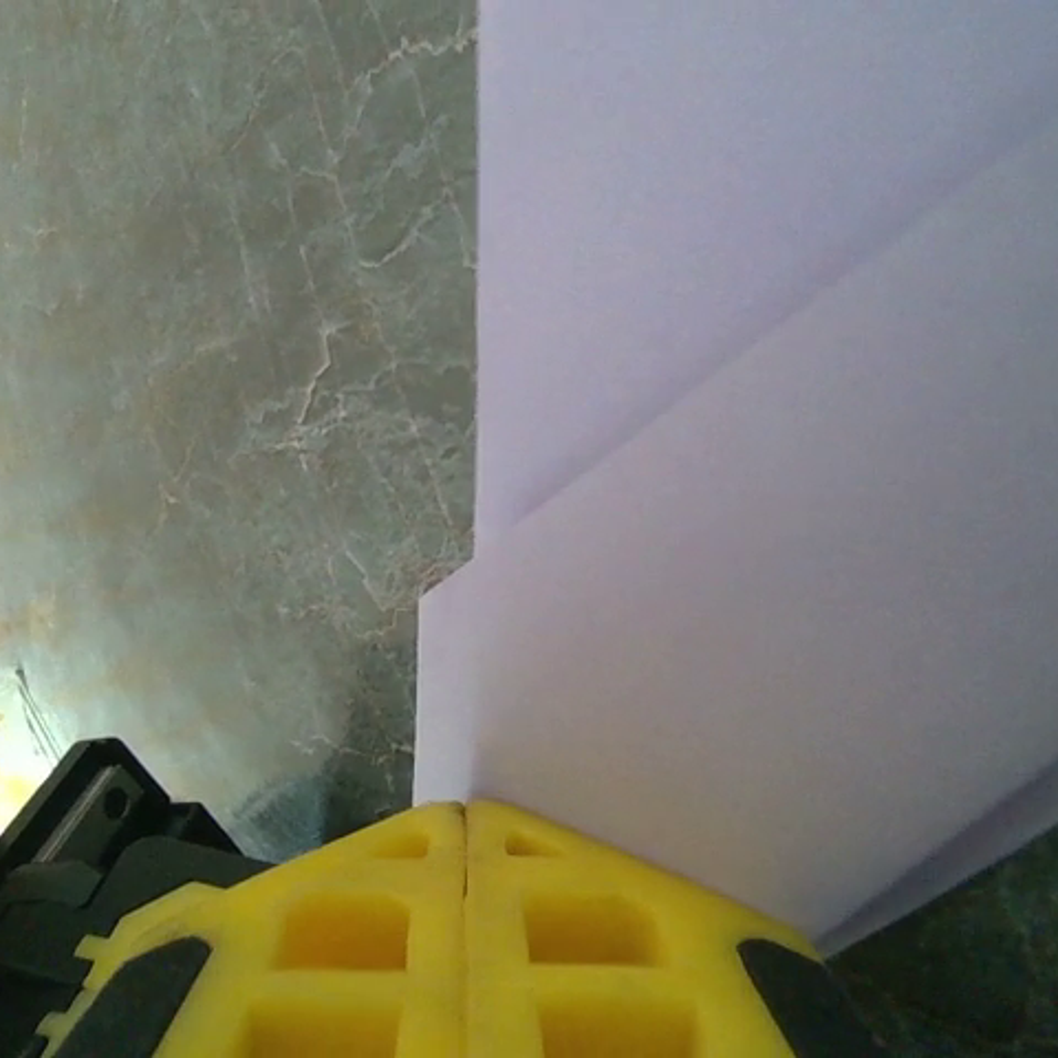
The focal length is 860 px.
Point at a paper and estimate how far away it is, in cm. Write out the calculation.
Pixel: (827, 611)
Edges: (742, 354), (1055, 762)
Size in pixels = sqrt((1055 - 742)**2 + (762 - 354)**2) = 514 px
Actual size ~ 3.5 cm
Distance = focal length * actual size / size in pixels = 860 * 3.5 / 514 = 5.9 cm
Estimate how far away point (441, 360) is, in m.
0.103
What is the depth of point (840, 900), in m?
0.070
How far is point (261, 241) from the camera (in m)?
0.135
